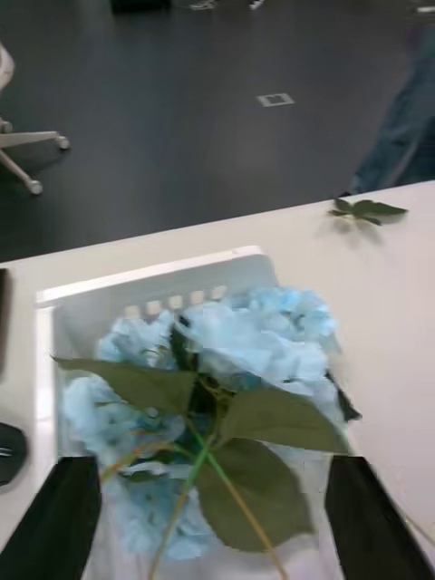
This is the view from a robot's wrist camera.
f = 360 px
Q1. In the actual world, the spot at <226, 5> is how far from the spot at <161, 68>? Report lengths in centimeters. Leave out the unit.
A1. 160.7

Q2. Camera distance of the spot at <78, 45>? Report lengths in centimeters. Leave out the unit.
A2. 297.4

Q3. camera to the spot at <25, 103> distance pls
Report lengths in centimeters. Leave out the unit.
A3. 235.9

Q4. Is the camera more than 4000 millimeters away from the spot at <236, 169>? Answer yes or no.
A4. No

